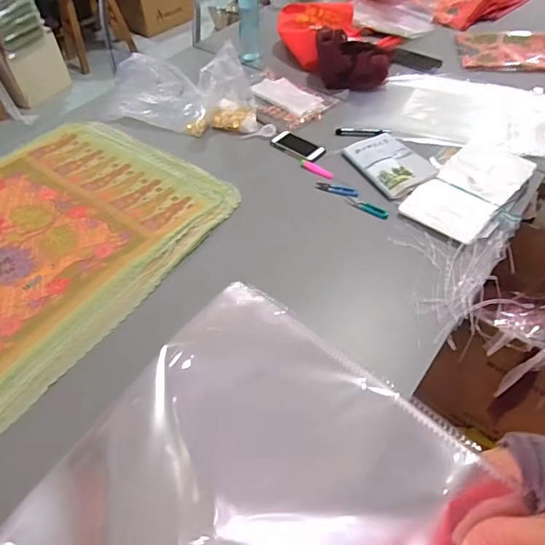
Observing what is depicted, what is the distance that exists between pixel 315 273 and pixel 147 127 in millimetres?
638

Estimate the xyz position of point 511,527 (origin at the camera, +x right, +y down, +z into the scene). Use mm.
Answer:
(146, 156, 272)

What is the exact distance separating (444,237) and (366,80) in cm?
60.6

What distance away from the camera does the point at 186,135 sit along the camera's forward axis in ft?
3.863

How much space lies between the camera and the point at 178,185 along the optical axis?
41.25 inches

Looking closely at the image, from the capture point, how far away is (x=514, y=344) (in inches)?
36.03

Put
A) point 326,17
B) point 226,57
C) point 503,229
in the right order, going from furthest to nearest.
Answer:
1. point 326,17
2. point 226,57
3. point 503,229

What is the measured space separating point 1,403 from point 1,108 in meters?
2.143

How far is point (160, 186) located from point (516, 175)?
2.689ft

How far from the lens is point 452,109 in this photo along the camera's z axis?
1217mm

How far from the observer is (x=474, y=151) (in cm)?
108.4

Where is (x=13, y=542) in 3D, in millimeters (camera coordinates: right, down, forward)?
(-196, 204, 337)

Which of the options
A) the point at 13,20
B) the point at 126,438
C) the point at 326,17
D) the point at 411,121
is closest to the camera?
the point at 126,438

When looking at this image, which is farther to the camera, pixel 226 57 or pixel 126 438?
pixel 226 57

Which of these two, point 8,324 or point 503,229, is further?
point 503,229

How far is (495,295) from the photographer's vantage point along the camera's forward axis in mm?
890

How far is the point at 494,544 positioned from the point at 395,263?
67.0 centimetres

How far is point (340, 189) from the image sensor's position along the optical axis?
1.031m

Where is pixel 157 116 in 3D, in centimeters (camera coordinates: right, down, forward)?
(-31.2, -42.3, 120.3)

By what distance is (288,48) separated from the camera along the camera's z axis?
1401 mm

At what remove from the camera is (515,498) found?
0.279 m

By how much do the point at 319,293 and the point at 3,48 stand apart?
2.252 meters
